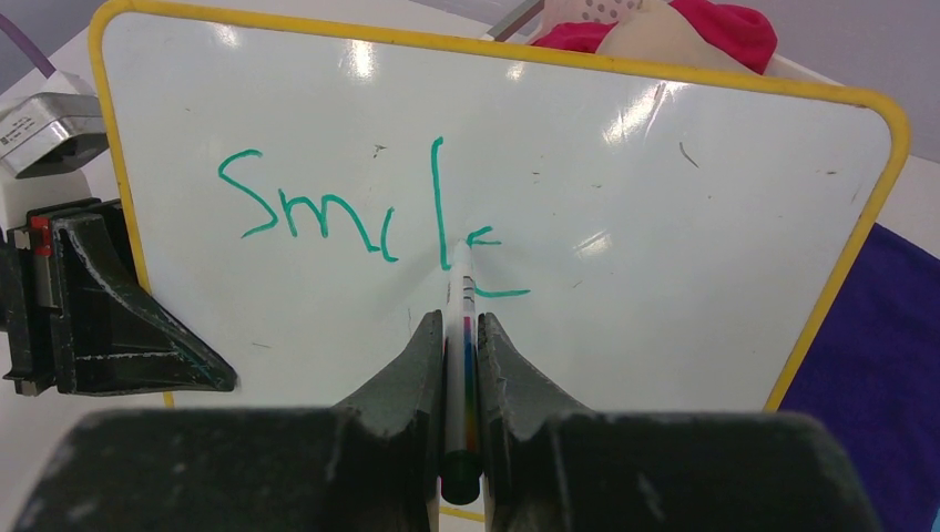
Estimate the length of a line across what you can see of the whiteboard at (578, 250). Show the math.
Actual span ≈ 34.1 cm
Opposite edges: (122, 198), (840, 281)
Span in pixels = √((840 − 122)² + (281 − 198)²) = 723 px
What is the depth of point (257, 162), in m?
0.223
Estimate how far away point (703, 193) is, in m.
0.202
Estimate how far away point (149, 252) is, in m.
0.250
